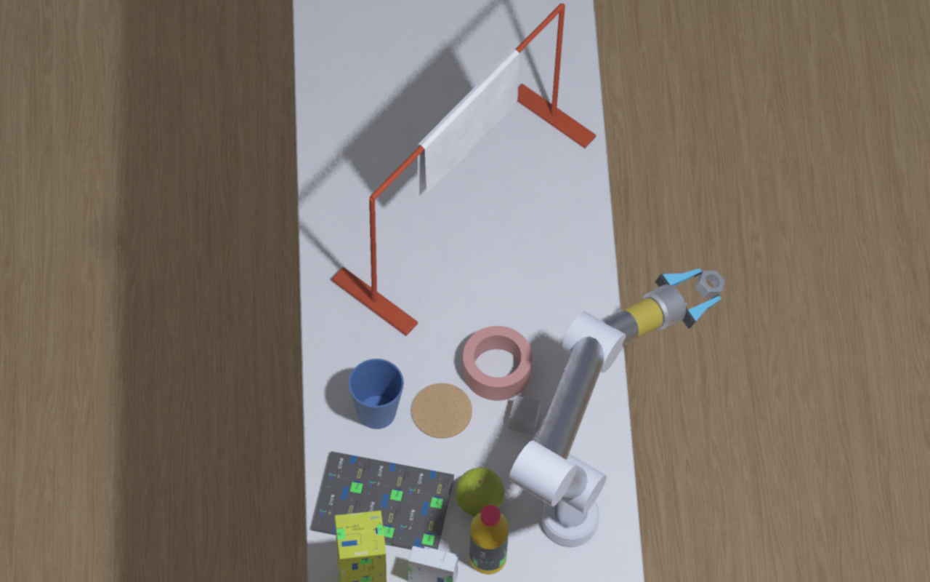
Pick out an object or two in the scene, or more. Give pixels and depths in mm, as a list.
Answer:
- cup (376, 391): 4566 mm

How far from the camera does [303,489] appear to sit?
18.180ft

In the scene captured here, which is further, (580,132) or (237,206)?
(237,206)

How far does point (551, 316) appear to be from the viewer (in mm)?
4656

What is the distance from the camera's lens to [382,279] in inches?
184.43

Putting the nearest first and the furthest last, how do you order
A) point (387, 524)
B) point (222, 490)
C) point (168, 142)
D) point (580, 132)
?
1. point (387, 524)
2. point (580, 132)
3. point (222, 490)
4. point (168, 142)

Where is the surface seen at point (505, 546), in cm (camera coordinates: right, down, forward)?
(6.2, 39.2, 437.2)

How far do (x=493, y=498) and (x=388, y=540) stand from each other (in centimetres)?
17.8

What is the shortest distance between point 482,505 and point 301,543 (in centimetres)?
112.2

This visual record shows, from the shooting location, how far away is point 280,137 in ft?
19.463

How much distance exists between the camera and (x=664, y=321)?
173.96 inches

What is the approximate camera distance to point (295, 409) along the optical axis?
221.45 inches

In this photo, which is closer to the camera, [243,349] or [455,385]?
[455,385]

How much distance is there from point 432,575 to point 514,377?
36.5 cm

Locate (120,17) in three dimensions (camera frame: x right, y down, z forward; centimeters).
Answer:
(-73.4, -58.3, 607.2)

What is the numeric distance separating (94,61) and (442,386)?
1734mm

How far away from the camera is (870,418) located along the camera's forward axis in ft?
18.488

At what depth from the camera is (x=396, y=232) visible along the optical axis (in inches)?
186.16
